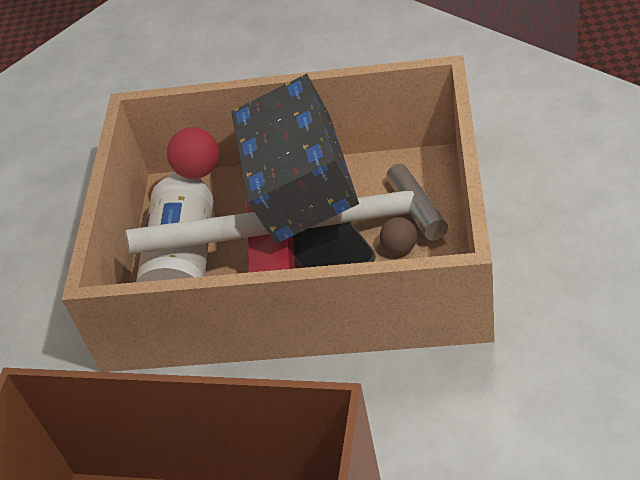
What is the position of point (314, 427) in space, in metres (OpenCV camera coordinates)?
(-0.004, 0.153, 0.804)

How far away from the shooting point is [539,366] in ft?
3.092

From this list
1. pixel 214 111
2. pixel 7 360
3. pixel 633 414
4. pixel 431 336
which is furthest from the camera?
pixel 214 111

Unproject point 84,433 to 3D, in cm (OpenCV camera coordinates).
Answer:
(-20.7, 17.0, 87.1)

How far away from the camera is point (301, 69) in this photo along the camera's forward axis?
4.266 feet

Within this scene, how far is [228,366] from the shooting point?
99.6 centimetres

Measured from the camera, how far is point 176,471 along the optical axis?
0.900 metres

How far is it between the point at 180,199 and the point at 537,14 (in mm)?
1106

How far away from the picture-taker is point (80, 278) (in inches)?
37.09

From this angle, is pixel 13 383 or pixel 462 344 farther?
pixel 462 344

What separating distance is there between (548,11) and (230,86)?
41.34 inches

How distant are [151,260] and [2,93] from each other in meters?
0.492

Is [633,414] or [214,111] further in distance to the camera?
[214,111]

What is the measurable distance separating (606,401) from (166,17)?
85.2 centimetres

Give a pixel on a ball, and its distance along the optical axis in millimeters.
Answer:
(398,236), 1029 millimeters

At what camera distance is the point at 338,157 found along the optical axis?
3.244 ft

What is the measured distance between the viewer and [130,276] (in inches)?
43.07

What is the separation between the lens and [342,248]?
1042mm
